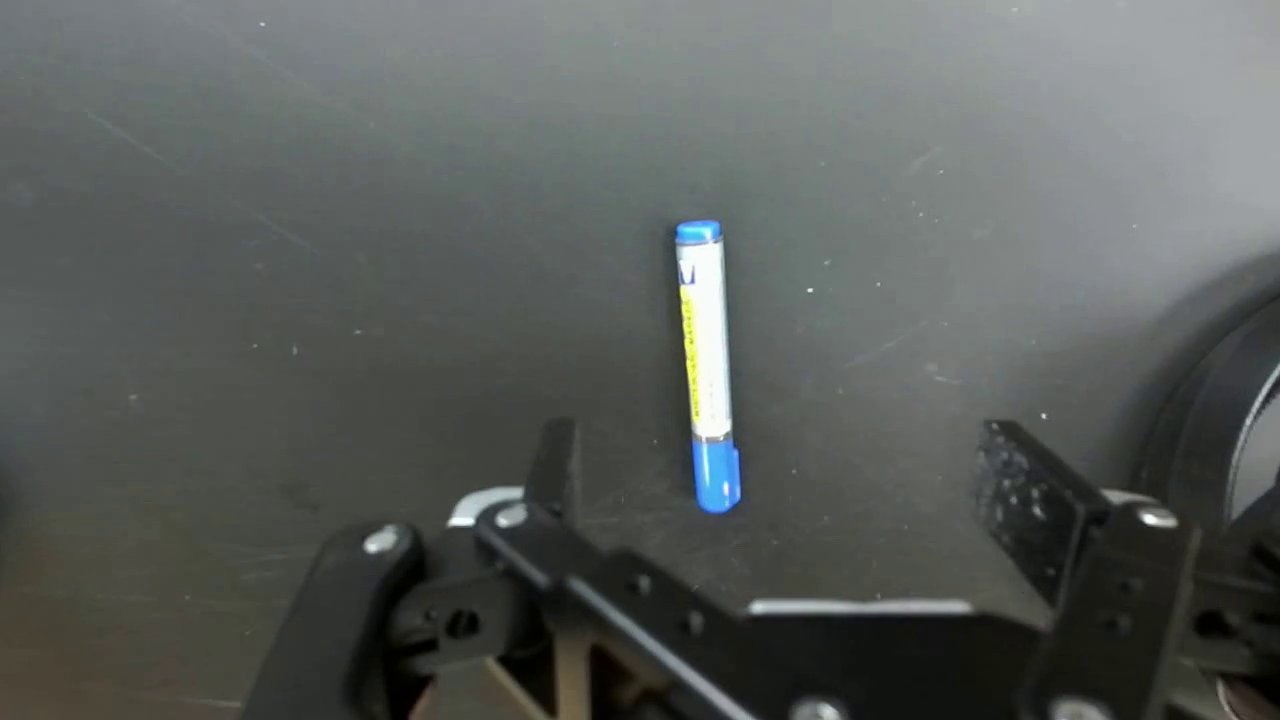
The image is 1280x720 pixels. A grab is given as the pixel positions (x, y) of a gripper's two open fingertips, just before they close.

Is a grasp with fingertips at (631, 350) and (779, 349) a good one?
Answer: Yes

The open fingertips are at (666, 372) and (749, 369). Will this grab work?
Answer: Yes

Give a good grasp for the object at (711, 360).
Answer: [[663, 371], [753, 365]]

